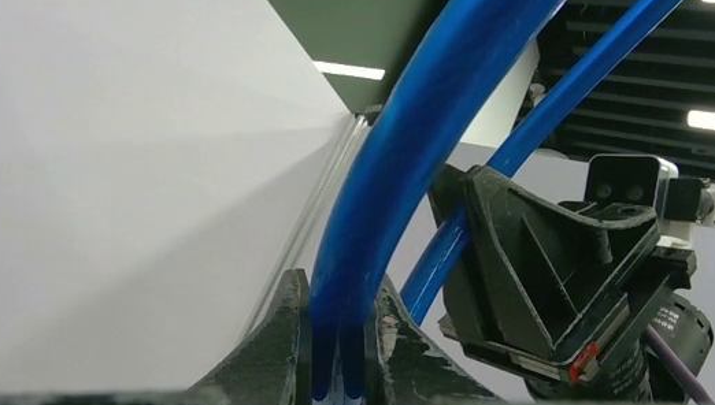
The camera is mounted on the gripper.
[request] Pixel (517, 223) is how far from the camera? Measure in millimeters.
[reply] 237 mm.
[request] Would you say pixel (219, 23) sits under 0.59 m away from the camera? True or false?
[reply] False.
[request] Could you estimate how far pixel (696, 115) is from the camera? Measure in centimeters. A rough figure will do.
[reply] About 278 cm.
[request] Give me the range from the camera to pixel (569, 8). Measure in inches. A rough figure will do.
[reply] Roughly 99 in.
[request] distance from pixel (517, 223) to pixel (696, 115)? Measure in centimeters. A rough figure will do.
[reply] 300 cm or so.
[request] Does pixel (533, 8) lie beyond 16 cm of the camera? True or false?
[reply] False.
